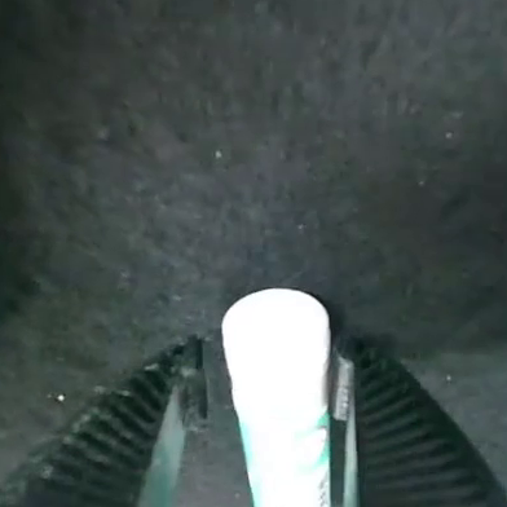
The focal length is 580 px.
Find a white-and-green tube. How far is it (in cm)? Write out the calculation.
Position in the image: (281, 428)
Opposite edges: (241, 433), (329, 428)
Apparent size = √((329 - 241)² + (433 - 428)²) = 88 px
Physical size ≈ 2.0 cm
Distance = focal length · physical size / apparent size = 580 · 2.0 / 88 = 13.2 cm
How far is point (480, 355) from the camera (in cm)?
12.0
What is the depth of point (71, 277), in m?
0.12
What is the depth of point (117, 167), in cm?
10.2
